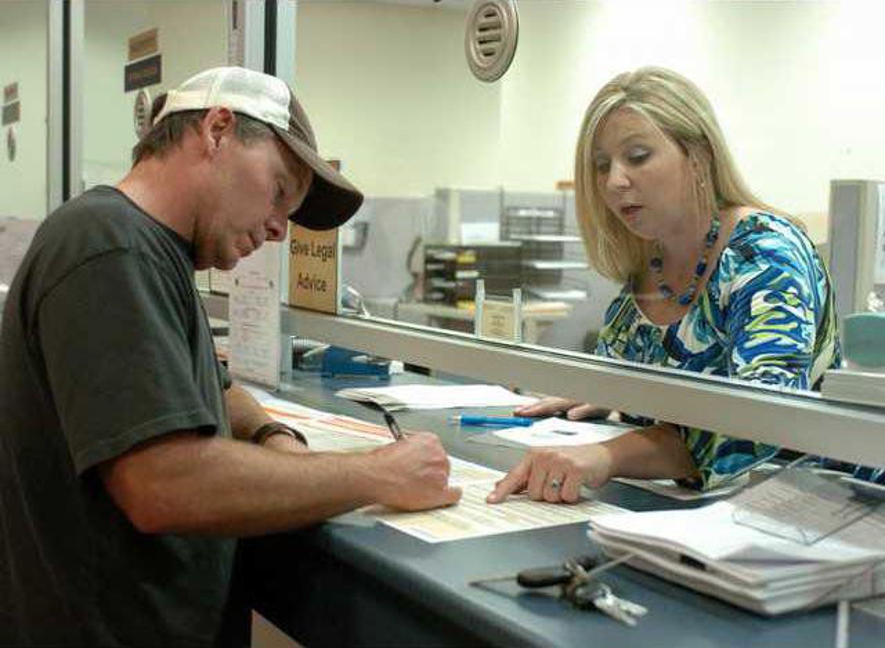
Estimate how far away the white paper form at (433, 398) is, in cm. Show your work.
Opposite edges: (339, 396), (526, 396)
Real size across the line of sight ≈ 37.4 cm
Size in the image = 526 − 339 = 187 px
Focal length ≈ 1050 px
Distance from the camera = focal length × real size ÷ size in the image = 1050 × 37.4 ÷ 187 = 210.0 cm
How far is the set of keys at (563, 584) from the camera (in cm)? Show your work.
Opposite edges: (471, 580), (637, 623)
Real size across the line of sight ≈ 15.8 cm
Size in the image = √((637 − 471)² + (623 − 580)²) = 171 px
Distance from the camera = focal length × real size ÷ size in the image = 1050 × 15.8 ÷ 171 = 97.0 cm
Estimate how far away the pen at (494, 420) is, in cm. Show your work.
Opposite edges: (455, 419), (534, 422)
Real size across the line of sight ≈ 13.9 cm
Size in the image = √((534 − 455)² + (422 − 419)²) = 79 px
Distance from the camera = focal length × real size ÷ size in the image = 1050 × 13.9 ÷ 79 = 184.7 cm
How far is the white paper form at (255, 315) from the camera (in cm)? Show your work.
Opposite edges: (265, 243), (264, 385)
Real size across the line of sight ≈ 29.7 cm
Size in the image = √((265 − 264)² + (385 − 243)²) = 142 px
Distance from the camera = focal length × real size ÷ size in the image = 1050 × 29.7 ÷ 142 = 219.6 cm
